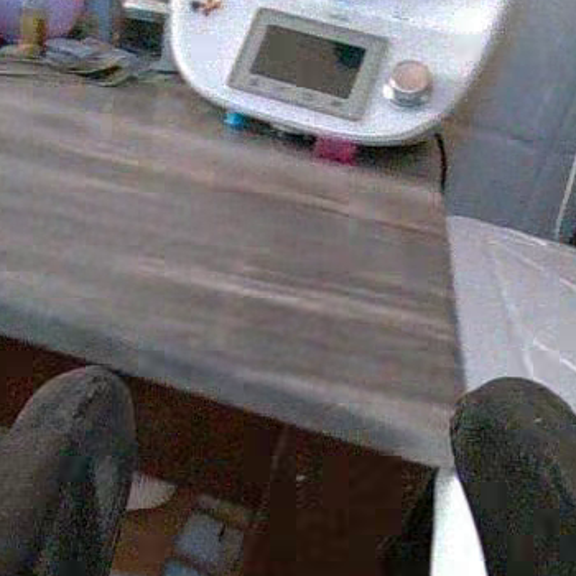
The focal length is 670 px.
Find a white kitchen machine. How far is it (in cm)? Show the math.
Location: (362, 63)
Endpoints: (178, 63), (483, 63)
Size in pixels = 483 - 178 = 305 px
Physical size ≈ 26.7 cm
Distance = focal length × physical size / size in pixels = 670 × 26.7 / 305 = 58.7 cm
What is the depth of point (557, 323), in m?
0.389
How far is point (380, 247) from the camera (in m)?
0.417
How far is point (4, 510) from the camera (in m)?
0.065
